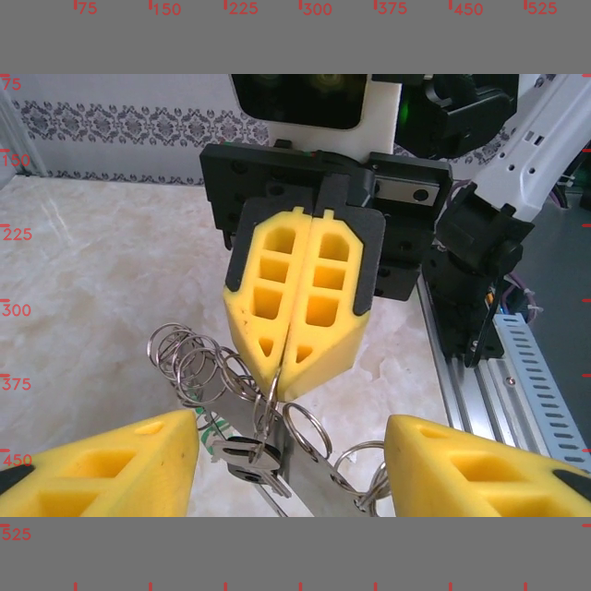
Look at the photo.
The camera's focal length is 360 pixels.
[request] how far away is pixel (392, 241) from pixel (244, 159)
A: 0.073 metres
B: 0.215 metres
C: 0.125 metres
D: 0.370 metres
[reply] A
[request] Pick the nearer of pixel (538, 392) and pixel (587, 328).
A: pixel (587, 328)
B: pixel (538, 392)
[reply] B
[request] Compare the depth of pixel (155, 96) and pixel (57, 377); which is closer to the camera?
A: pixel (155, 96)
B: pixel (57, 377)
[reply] B
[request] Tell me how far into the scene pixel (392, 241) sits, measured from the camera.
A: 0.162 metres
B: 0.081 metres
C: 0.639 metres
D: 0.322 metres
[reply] A
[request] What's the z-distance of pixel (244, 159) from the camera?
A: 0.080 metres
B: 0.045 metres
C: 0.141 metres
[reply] C
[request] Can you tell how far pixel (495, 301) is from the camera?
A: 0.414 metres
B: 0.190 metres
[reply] A
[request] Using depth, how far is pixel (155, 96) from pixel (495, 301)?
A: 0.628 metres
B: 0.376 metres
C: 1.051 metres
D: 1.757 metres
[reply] A
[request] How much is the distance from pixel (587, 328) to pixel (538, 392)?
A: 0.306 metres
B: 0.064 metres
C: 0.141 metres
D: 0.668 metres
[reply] C
